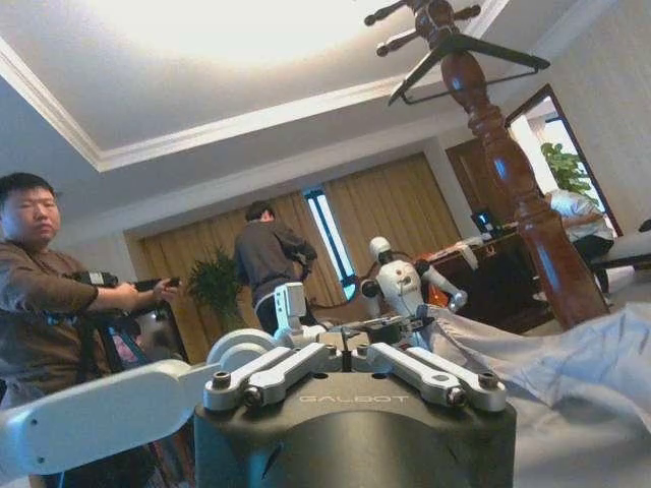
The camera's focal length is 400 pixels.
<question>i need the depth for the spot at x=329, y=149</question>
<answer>471.2 centimetres</answer>
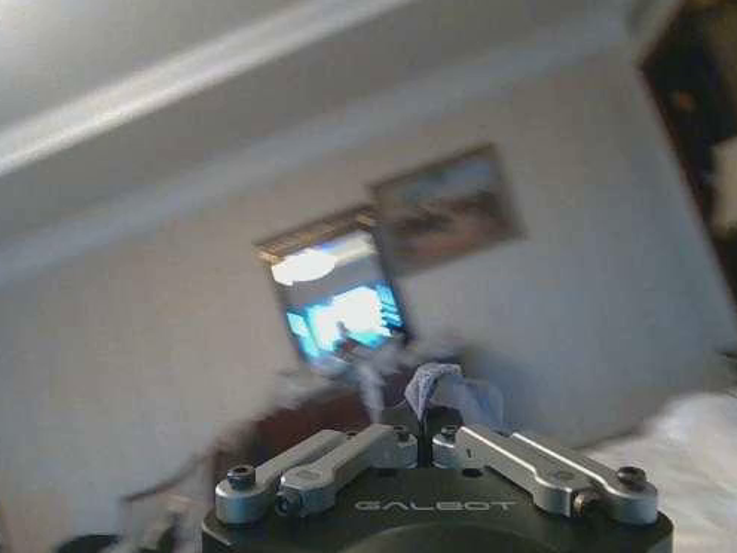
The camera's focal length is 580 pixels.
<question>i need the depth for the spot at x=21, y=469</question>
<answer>396.5 centimetres</answer>
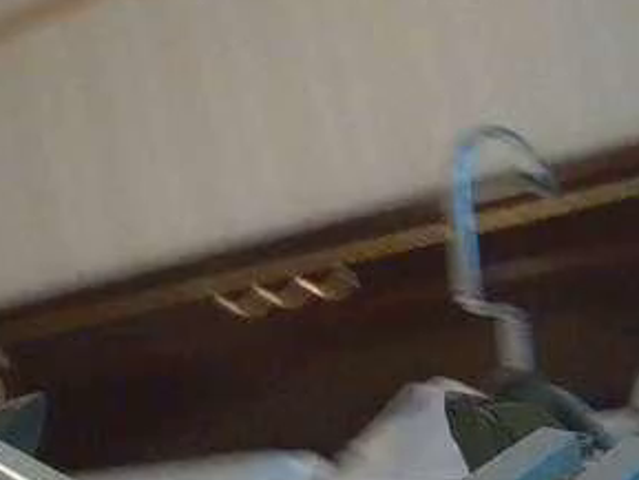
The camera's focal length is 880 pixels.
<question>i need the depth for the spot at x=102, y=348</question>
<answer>230.7 centimetres</answer>
